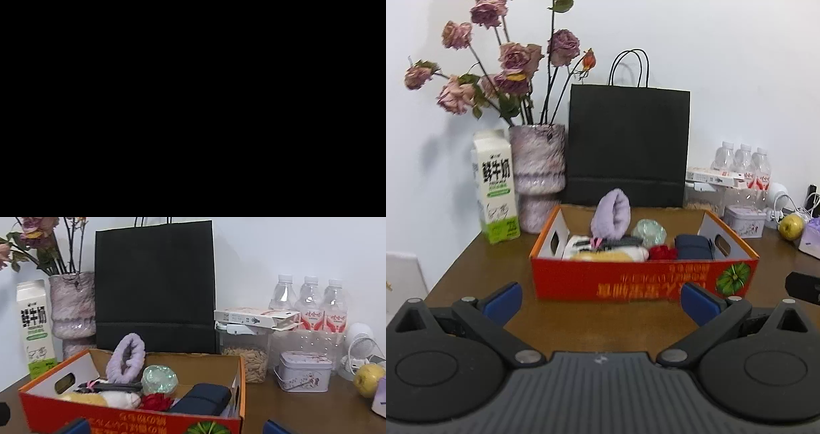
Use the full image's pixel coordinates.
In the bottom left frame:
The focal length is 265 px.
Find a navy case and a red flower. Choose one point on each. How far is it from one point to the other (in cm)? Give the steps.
Navy case: at (201, 404), depth ~ 39.1 cm
Red flower: at (155, 403), depth ~ 39.3 cm
Difference in the image plane ~ 6.9 cm
Depth difference = 39.3 - 39.1 = 0.2 cm
Distance = sqrt(difference in the image plane**2 + depth difference**2) = sqrt(6.9**2 + 0.2**2) = 6.9 cm
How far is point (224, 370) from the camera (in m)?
0.501
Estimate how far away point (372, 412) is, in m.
0.383
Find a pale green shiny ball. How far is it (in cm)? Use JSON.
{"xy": [159, 380], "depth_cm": 44.5}
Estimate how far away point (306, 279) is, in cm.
52.1
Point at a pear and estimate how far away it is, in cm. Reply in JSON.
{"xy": [369, 380], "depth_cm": 40.7}
